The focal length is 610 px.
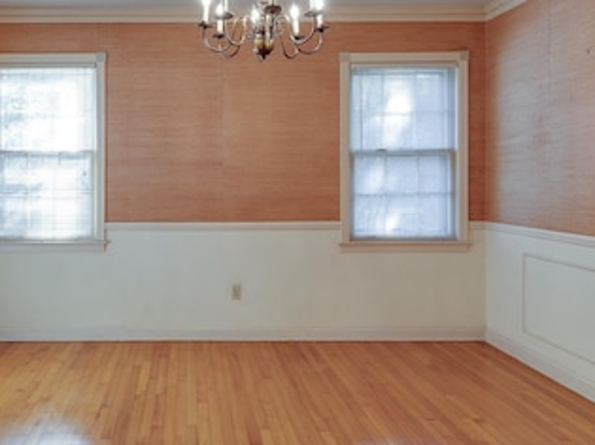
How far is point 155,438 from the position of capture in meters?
3.13

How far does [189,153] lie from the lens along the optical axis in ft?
16.1

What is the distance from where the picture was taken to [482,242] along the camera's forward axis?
5.41 meters

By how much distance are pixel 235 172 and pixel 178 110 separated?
27.4 inches

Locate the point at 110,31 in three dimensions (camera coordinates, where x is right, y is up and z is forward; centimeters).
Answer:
(-153, 158, 471)

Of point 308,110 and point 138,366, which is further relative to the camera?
point 308,110

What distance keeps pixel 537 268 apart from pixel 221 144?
2469 millimetres

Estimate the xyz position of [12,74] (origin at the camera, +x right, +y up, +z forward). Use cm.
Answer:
(-233, 122, 459)

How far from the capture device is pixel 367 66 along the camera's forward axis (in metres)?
5.15

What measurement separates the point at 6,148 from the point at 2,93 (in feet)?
1.49

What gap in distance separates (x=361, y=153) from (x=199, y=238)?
152 cm

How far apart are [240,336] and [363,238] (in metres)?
1.30

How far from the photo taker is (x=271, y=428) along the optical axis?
3.36 meters

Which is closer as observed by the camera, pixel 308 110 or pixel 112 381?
pixel 112 381

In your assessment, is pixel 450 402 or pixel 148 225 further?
pixel 148 225

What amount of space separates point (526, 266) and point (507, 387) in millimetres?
978

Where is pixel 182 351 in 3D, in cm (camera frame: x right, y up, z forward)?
(-91, -100, 471)

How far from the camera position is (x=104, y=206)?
480 cm

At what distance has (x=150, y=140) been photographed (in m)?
4.82

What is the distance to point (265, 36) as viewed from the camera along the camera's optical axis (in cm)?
272

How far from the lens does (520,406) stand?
398 cm
